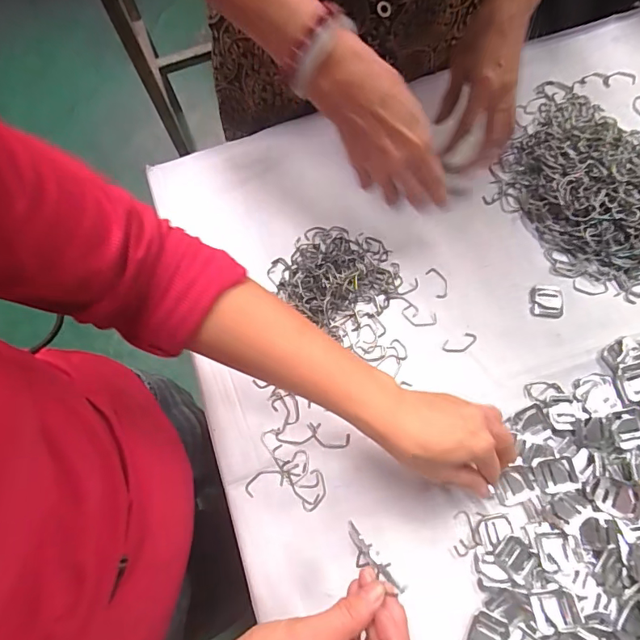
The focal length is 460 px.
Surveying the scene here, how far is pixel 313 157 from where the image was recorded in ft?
1.77

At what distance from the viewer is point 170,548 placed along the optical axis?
368 millimetres

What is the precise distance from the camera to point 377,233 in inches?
20.27

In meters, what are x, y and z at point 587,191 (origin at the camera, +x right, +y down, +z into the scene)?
(0.296, -0.142, 0.506)

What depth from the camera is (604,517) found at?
39.1 centimetres

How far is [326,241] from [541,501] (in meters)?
0.33

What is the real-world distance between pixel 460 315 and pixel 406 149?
189 millimetres

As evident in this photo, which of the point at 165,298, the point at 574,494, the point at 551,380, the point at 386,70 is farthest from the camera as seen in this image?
the point at 551,380

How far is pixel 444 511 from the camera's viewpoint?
0.42 m

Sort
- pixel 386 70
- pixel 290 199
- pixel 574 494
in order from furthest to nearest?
1. pixel 290 199
2. pixel 574 494
3. pixel 386 70

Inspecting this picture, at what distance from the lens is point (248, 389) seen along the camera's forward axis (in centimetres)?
46.5

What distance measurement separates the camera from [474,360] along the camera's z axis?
0.47 meters

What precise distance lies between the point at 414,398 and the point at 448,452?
0.04 meters

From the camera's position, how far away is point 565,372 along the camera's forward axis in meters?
0.46

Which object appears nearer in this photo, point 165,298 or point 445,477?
point 165,298

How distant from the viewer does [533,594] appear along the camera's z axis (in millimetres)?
387

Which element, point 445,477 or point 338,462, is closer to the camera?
point 445,477

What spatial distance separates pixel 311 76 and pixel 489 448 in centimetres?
30.5

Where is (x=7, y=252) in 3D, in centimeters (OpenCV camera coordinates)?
(-13.7, -3.0, 20.1)

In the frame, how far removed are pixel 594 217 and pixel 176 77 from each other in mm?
1457

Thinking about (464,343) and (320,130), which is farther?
(320,130)

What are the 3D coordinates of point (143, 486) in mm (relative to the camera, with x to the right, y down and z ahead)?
(-134, 126, 347)

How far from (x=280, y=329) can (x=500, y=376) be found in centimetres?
25.9
